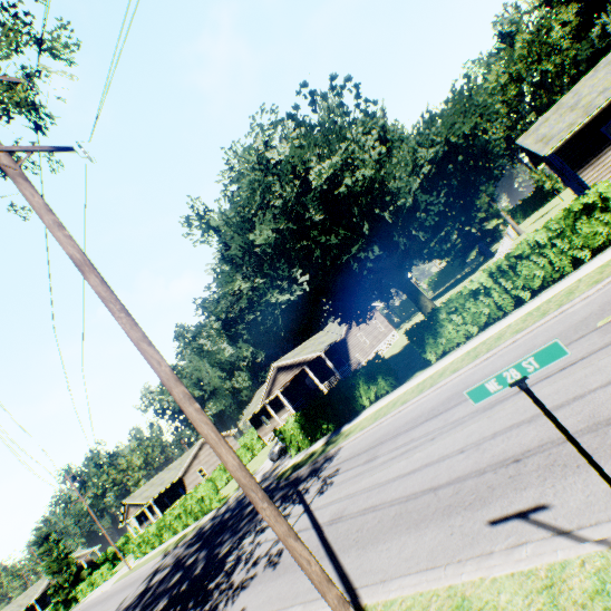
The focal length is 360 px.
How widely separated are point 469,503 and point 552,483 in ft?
4.98

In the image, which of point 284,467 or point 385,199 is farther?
point 284,467

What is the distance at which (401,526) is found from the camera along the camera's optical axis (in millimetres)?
7101

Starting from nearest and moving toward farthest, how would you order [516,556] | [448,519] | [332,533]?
[516,556] → [448,519] → [332,533]

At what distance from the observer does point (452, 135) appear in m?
14.6

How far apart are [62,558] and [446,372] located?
6503cm

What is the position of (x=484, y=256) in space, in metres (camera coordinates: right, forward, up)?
(24.53, 48.30, 6.60)

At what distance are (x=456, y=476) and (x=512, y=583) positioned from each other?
317cm

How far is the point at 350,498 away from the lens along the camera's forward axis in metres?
10.3

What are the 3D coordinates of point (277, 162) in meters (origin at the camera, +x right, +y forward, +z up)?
(-4.35, 55.97, 22.23)

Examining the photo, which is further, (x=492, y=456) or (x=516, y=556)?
(x=492, y=456)

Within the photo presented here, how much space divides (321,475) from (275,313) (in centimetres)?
707

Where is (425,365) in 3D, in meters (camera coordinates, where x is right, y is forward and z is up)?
(6.39, 18.74, -3.18)

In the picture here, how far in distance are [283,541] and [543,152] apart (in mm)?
23721

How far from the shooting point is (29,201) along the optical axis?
5268 mm

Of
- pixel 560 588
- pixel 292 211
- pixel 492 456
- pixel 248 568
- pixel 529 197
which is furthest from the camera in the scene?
pixel 529 197

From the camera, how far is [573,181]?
23.0 m

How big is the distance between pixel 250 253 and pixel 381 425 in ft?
30.1

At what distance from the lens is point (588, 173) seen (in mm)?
19822

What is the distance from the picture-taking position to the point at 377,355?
1959cm

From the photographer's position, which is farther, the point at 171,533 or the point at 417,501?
the point at 171,533

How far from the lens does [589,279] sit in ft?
37.0

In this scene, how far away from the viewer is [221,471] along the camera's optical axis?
4249cm
